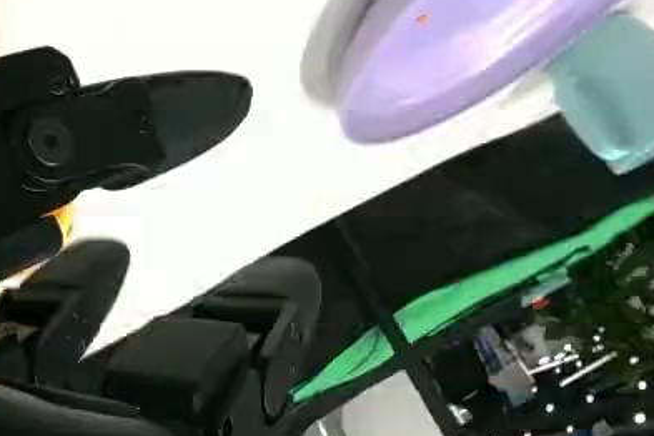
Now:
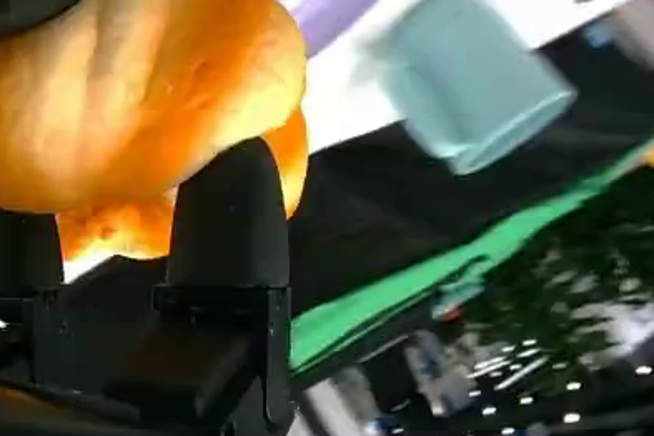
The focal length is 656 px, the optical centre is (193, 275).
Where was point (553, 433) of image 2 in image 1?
[617, 433]
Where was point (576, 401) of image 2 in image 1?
[645, 401]
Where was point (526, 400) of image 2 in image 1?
[589, 398]
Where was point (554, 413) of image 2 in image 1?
[621, 413]
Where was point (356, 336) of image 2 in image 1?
[453, 321]
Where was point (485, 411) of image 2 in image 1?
[547, 408]
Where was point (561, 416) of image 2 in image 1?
[630, 416]
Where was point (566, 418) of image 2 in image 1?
[636, 418]
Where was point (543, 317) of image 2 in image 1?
[616, 312]
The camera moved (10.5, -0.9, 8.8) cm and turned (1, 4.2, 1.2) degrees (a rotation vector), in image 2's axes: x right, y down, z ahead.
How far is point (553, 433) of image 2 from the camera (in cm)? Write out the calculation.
Same point in image 1: (617, 433)
Lens distortion: too large to triangulate
Estimated depth ≈ 465.7 cm
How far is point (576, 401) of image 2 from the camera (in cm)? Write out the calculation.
Same point in image 1: (645, 401)
Lens distortion: small
Without the rotation = (645, 401) rotated by (-1, -4.2, -1.2) degrees = (581, 398)
Disparity in x = 581 - 576 = 5 px, too small to triangulate
Estimated depth ≈ 458.3 cm
